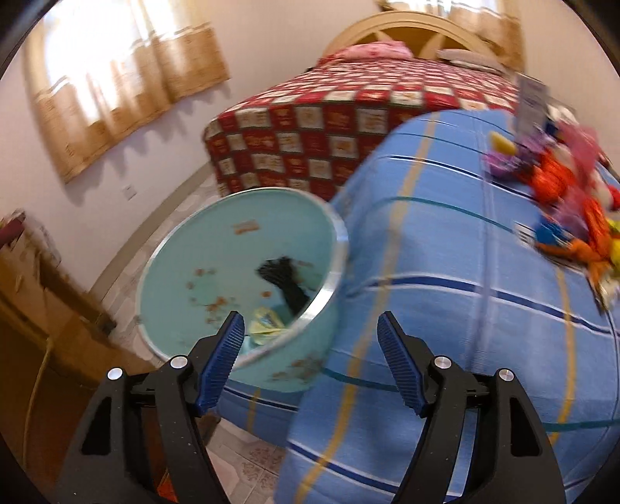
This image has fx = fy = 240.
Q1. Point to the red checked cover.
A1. 329,128

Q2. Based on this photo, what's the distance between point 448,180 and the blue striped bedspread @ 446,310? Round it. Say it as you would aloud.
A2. Fourteen centimetres

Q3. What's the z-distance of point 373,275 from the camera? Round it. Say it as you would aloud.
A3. Nineteen centimetres

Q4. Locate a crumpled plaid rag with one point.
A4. Not in view

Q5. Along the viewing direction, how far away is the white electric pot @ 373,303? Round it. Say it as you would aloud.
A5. Not in frame

